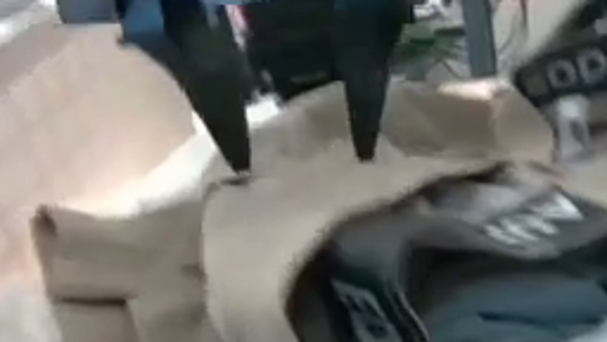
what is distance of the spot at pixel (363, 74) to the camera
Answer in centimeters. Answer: around 33.5 centimeters
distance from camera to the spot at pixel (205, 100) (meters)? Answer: around 0.369 meters
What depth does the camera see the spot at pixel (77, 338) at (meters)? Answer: around 0.370 meters
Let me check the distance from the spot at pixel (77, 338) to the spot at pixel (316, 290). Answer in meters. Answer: around 0.146 meters
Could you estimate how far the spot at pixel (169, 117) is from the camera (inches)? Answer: around 24.7 inches
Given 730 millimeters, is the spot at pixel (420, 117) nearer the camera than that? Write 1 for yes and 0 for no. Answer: 1
